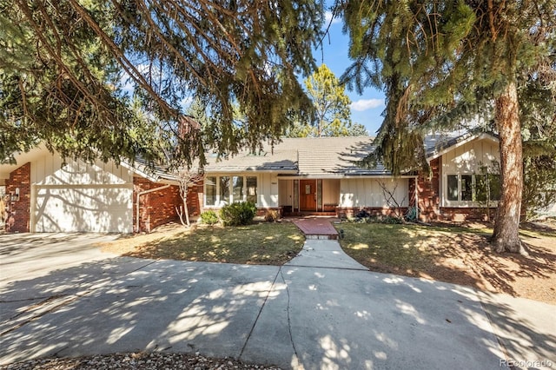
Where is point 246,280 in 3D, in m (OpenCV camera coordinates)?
(-0.69, 2.07, 5.49)

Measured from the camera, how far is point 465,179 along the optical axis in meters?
12.4

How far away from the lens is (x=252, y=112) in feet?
14.5

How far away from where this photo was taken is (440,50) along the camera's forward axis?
2.62 m

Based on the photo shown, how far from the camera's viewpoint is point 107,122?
5023mm

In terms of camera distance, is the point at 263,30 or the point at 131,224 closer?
the point at 263,30

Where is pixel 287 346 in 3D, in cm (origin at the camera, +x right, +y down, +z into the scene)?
(13, 206, 323)

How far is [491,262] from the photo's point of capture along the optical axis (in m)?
6.29

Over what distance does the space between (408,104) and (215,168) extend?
10.5 metres

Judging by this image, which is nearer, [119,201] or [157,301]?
[157,301]

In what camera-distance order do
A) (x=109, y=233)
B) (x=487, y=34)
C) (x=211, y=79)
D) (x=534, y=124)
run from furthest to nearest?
(x=109, y=233), (x=534, y=124), (x=211, y=79), (x=487, y=34)

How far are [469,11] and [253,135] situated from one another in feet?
11.0

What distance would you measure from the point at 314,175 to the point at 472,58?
10178 millimetres

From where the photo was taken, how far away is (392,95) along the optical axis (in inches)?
185

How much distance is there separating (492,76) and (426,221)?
441 inches

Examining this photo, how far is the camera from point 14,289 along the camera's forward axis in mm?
5156

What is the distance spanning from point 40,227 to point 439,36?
16.1 meters

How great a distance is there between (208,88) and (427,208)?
12351 millimetres

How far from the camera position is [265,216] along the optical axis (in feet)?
43.8

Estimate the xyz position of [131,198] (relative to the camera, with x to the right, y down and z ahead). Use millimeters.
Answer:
(-6443, 593, 11125)

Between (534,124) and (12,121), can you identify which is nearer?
(12,121)

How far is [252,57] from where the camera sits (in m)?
3.33

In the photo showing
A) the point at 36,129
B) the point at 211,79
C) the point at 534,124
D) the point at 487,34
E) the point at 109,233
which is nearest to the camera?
the point at 487,34
